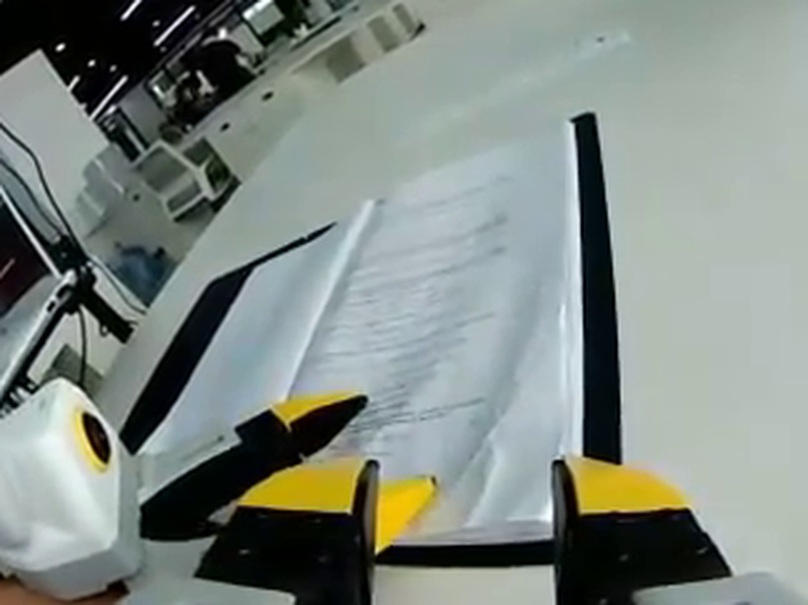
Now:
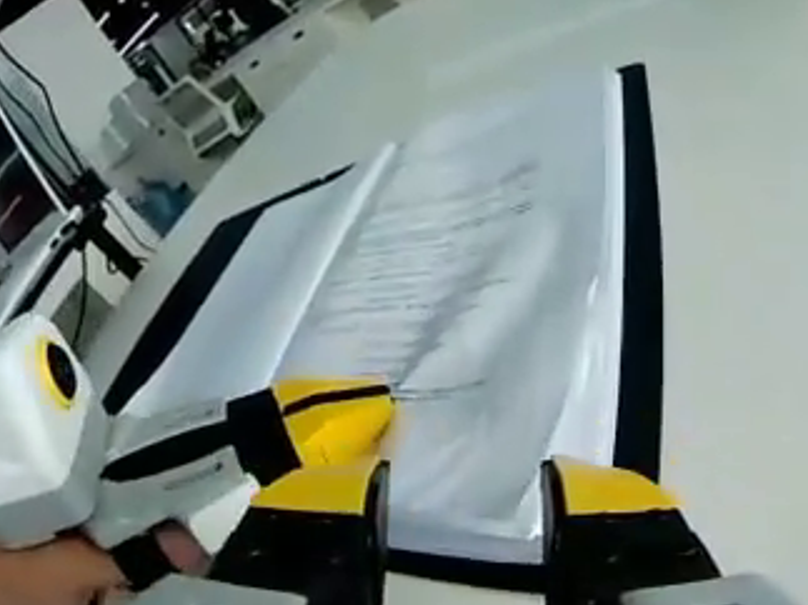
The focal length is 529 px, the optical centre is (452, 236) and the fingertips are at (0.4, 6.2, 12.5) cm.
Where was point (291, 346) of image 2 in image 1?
[293, 389]
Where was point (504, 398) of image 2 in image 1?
[497, 414]
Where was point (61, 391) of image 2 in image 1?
[97, 455]
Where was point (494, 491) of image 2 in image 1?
[483, 492]
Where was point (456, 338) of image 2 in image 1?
[449, 367]
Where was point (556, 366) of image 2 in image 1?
[532, 385]
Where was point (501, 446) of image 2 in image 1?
[488, 455]
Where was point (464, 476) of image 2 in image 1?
[455, 490]
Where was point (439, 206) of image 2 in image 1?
[418, 255]
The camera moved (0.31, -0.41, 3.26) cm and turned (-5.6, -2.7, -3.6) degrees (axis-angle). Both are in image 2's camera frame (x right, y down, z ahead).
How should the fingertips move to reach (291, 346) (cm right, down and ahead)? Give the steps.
Same point in image 1: (293, 389)
Lens distortion: too large to triangulate
Depth by eye ~ 28.4 cm
Right of the camera ~ -9.1 cm
Down from the camera ~ 6.2 cm
From the fingertips = (right, down, depth) - fingertips = (-9.1, 6.2, 28.4) - (0.4, 6.2, 12.5) = (-9.5, 0.0, 15.9) cm
Is that point where the fingertips would close? no
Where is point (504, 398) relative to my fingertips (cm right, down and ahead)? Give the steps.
Same point in image 1: (497, 414)
Lens distortion: too large to triangulate
Depth by eye ~ 17.9 cm
Right of the camera ~ 1.8 cm
Down from the camera ~ 5.7 cm
From the fingertips = (right, down, depth) - fingertips = (1.8, 5.7, 17.9) - (0.4, 6.2, 12.5) = (1.4, -0.5, 5.4) cm
Is that point where the fingertips would close? no
